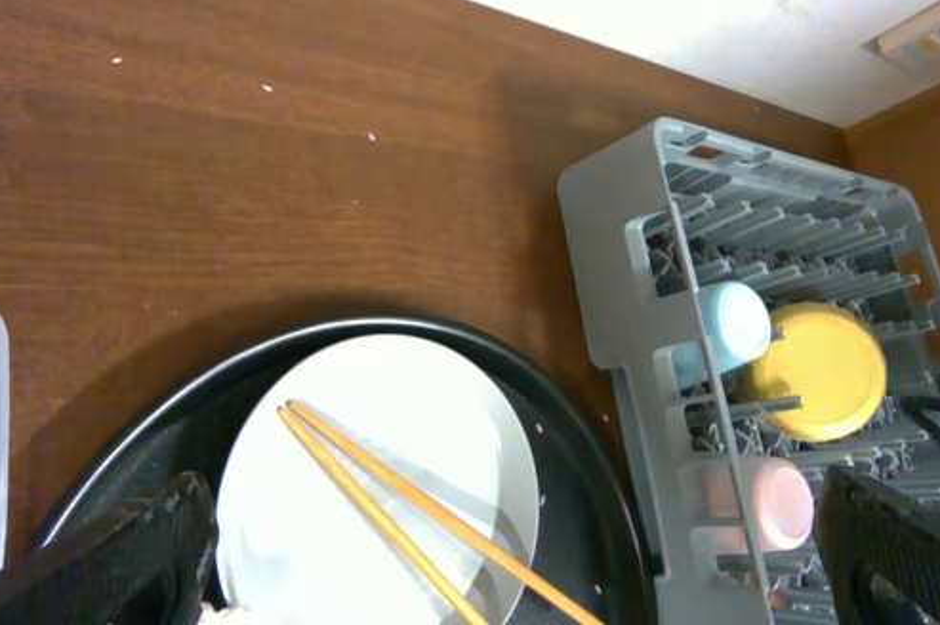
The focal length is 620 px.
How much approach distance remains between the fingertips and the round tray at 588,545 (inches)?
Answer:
9.1 in more.
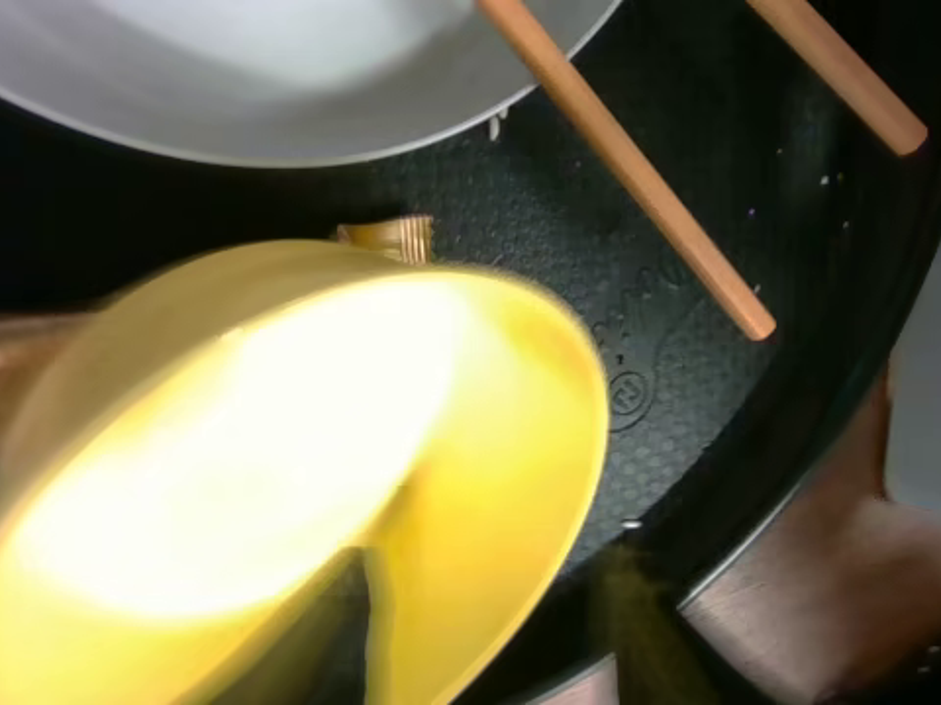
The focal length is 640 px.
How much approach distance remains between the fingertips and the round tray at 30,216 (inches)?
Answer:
2.4 in more.
